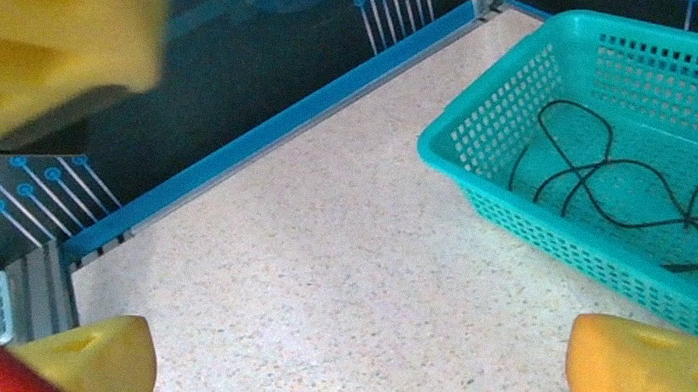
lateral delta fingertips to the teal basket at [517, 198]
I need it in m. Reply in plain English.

The arm's lateral step to align the jaws with the teal basket at [517, 198] is 0.126m to the right.

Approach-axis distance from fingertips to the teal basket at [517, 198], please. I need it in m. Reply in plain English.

The gripper's remaining advance to be level with the teal basket at [517, 198] is 0.294m.

